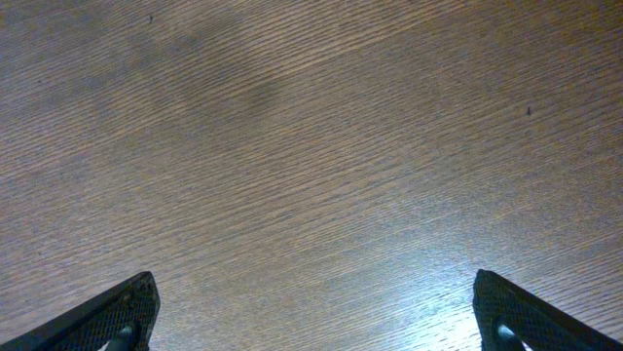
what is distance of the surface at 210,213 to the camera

The surface at 210,213 sits about 8.4 inches away.

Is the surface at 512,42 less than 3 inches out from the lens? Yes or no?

No.

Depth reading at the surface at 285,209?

Looks like 8.4 inches.

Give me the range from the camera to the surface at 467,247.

About 8.3 inches.

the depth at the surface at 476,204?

Around 8.3 inches.

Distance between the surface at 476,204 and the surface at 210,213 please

Around 7.1 inches, point to point.

